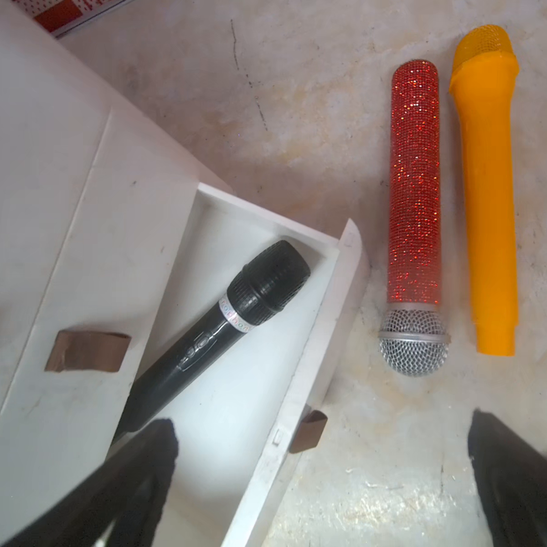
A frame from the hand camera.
- the mic seen at column 485, row 61 z-depth: 23.3 cm
- the red glitter microphone seen at column 415, row 338 fingertip range: 12.9 cm
- vertical error from the tool axis to the mic seen at column 485, row 61, wrist view: up by 11.5 cm
